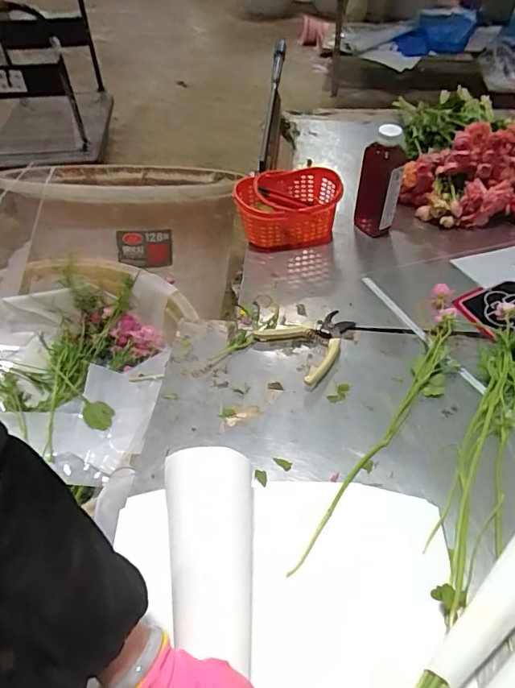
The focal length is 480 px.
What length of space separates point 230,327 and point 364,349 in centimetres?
21.9

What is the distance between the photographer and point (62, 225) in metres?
1.29

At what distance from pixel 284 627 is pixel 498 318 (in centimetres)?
56.8

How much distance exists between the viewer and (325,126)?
4.157 ft

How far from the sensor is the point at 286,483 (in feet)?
1.97

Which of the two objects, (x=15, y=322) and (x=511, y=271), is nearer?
(x=511, y=271)

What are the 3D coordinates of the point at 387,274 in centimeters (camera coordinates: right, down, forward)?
(23.5, -12.6, 87.1)

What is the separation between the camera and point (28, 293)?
1255 mm

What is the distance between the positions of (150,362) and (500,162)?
905 millimetres

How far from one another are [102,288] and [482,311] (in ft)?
3.06

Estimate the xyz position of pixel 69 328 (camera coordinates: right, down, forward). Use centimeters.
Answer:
(-51.0, -4.3, 130.7)

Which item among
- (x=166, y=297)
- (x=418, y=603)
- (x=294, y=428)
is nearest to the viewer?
(x=418, y=603)

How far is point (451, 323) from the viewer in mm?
747

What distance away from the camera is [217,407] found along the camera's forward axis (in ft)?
2.23

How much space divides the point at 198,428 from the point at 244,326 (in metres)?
0.20

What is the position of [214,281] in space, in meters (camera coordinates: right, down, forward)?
(-0.136, -0.196, 1.516)

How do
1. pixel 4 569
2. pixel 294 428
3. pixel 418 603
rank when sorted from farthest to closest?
pixel 294 428 > pixel 418 603 > pixel 4 569

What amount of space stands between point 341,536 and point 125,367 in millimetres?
851

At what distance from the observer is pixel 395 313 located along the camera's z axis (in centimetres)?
80.7

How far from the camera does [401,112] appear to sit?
122.3cm

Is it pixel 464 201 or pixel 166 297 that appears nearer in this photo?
pixel 464 201

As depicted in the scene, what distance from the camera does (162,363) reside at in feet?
4.19
